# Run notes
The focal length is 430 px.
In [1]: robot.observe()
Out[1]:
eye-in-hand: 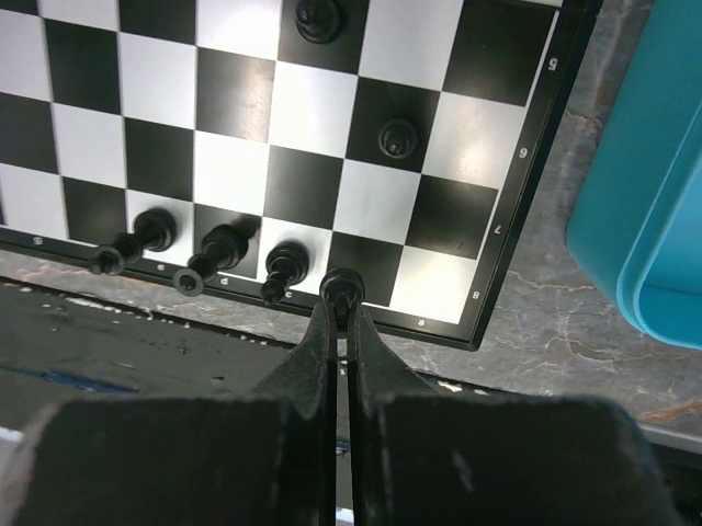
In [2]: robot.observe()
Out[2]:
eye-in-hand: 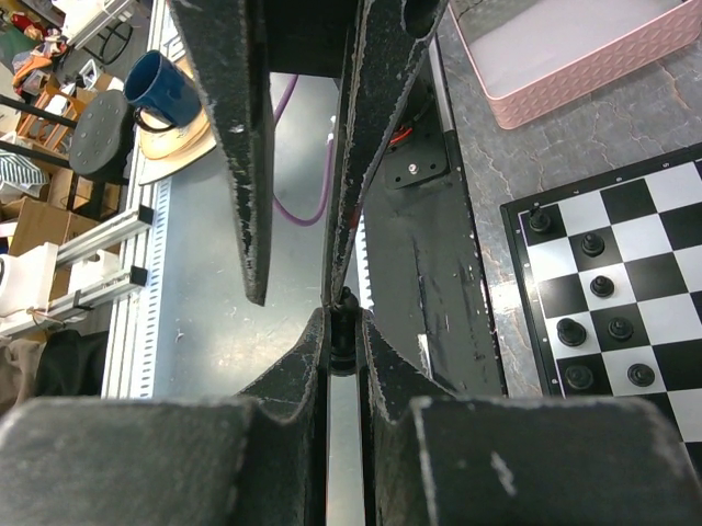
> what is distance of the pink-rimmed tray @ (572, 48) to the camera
about 16.0 inches
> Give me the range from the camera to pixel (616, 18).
about 15.4 inches
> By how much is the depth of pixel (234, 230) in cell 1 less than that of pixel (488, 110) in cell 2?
9.7 inches
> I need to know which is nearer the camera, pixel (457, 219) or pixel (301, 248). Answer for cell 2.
pixel (457, 219)
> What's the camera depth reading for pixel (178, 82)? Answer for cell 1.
about 6.6 inches
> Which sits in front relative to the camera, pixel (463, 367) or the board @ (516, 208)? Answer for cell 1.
the board @ (516, 208)
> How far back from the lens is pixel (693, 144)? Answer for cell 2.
about 12.6 inches
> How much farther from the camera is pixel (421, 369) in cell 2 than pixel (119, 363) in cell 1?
5.5 inches
